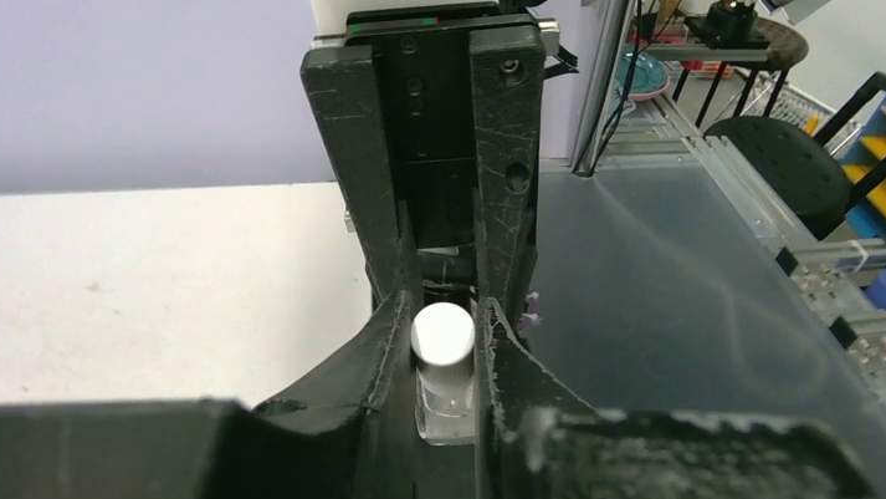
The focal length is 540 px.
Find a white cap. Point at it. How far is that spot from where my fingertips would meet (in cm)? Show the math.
Where the fingertips would meet: pixel (448, 307), depth ≈ 14.9 cm
White cap: pixel (441, 325), depth ≈ 12.6 cm
Ahead = object depth - fingertip depth = 12.6 - 14.9 = -2.3 cm
Right of the fingertips ≈ -0.1 cm
Down from the fingertips ≈ 0.2 cm
Straight-line distance = sqrt(ahead^2 + right^2 + down^2) = sqrt((-2.3)^2 + (-0.1)^2 + 0.2^2) = 2.3 cm
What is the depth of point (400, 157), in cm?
19.3
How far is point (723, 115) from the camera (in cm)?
208.5
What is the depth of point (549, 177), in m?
0.83
